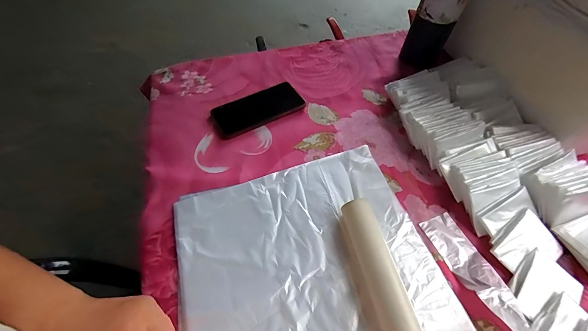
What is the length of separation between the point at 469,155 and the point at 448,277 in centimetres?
18.4

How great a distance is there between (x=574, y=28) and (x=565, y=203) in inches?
10.02

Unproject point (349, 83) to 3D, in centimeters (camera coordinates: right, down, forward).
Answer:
(11.1, -16.4, 53.7)

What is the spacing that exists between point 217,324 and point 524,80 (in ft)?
1.947

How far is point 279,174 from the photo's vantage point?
41.0 cm

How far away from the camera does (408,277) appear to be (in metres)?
0.330

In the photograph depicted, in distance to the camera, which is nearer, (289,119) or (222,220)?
(222,220)

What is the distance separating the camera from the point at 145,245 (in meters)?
0.362

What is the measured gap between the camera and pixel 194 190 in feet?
1.309

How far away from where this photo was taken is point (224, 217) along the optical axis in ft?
1.228

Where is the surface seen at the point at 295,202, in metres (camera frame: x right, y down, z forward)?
(0.003, 0.053, 0.385)

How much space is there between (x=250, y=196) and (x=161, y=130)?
0.225 m

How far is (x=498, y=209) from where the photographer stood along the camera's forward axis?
0.360m

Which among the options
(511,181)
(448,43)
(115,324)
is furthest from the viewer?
(448,43)

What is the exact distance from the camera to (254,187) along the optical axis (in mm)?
399

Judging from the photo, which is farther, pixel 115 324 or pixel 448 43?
pixel 448 43

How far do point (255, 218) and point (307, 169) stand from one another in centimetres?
11.0

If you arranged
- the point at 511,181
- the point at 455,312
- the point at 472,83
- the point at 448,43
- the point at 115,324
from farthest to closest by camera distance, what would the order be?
the point at 448,43 → the point at 472,83 → the point at 511,181 → the point at 455,312 → the point at 115,324

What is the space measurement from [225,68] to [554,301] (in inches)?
24.69

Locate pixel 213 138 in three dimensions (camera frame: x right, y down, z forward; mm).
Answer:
(-139, -47, 461)

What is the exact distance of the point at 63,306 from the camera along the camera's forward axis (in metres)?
0.253

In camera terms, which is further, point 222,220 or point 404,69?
point 404,69

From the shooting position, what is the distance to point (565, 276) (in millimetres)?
332
